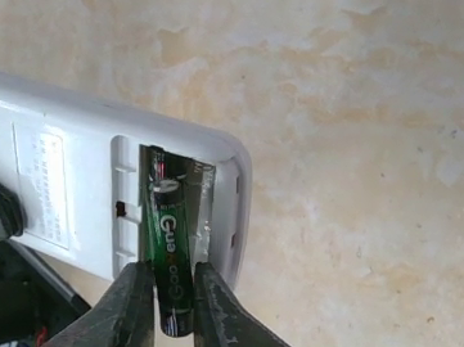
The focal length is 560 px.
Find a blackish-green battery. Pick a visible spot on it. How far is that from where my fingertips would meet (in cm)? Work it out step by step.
Where the fingertips would meet: pixel (171, 270), depth ~ 14.9 cm
Blackish-green battery: pixel (169, 244), depth ~ 13.9 cm
Ahead = object depth - fingertip depth = 13.9 - 14.9 = -1.0 cm
Right of the fingertips ~ 0.0 cm
Down from the fingertips ~ -0.8 cm
Total distance = sqrt(ahead**2 + right**2 + down**2) = sqrt((-1.0)**2 + 0.0**2 + (-0.8)**2) = 1.3 cm
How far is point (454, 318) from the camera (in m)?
0.305
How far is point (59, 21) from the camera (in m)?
0.508
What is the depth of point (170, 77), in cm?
42.7
